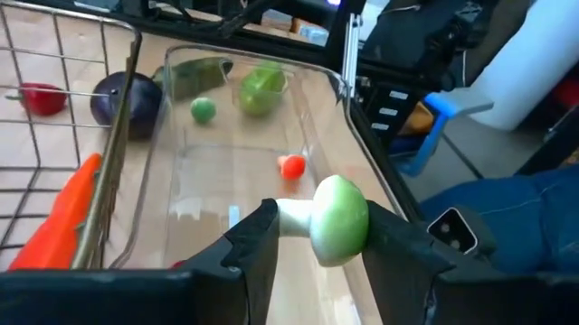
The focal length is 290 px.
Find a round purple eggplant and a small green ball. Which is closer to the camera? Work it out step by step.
Round purple eggplant: at (146, 94), depth ~ 29.0 cm
Small green ball: at (202, 105), depth ~ 34.8 cm
Depths: 29.0 < 34.8
Closer: round purple eggplant
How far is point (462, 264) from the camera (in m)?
0.062
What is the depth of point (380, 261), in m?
0.084
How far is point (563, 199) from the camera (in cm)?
50.5
